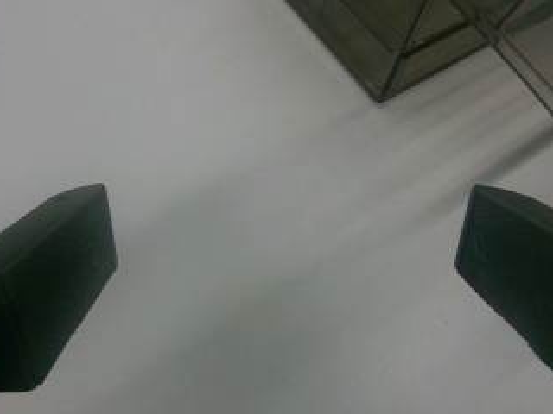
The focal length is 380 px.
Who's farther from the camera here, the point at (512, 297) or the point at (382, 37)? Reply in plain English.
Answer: The point at (382, 37) is the more distant one.
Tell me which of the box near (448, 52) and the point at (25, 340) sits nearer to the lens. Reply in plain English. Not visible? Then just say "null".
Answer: The point at (25, 340), it seems.
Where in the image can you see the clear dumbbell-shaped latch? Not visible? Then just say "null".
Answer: null
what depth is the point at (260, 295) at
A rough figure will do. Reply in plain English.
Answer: It's 17 centimetres away.
